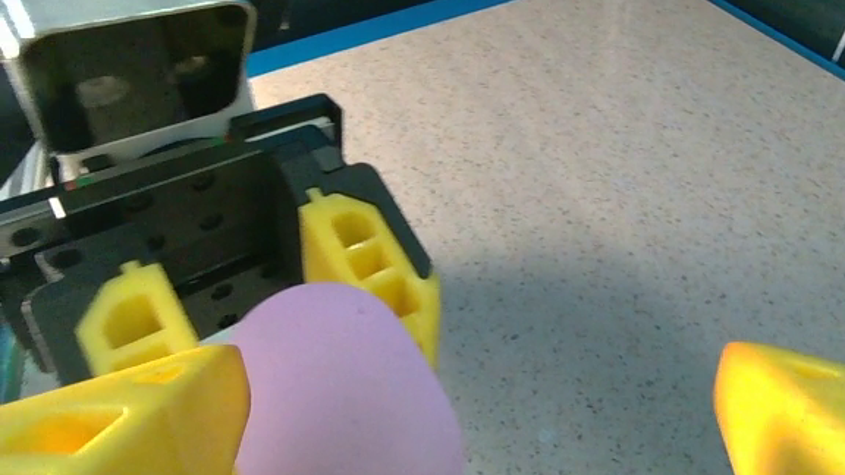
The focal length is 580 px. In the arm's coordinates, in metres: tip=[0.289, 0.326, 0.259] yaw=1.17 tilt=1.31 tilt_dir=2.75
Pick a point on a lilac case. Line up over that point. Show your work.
Lilac case: at (345, 405)
Going straight down, the gripper lands: below the image
Gap right in the image: about -0.026 m
Gap up in the image: about 0.003 m
Image right, in the arm's axes = (cos(yaw), sin(yaw)) = (cos(1.17), sin(1.17)) = (0.390, 0.921)
Image up, in the arm's axes = (-sin(yaw), cos(yaw)) = (-0.921, 0.390)
Move = gap right * image right + gap up * image up = -0.026 * (0.390, 0.921) + 0.003 * (-0.921, 0.390) = (-0.013, -0.023) m
Goal = tip + move = (0.289, 0.326) + (-0.013, -0.023) = (0.276, 0.303) m
Distance to move = sqrt((-0.013)^2 + (-0.023)^2) = 0.026 m
Lined up before the move (within 0.02 m)? 0.026 >= 0.02, so no
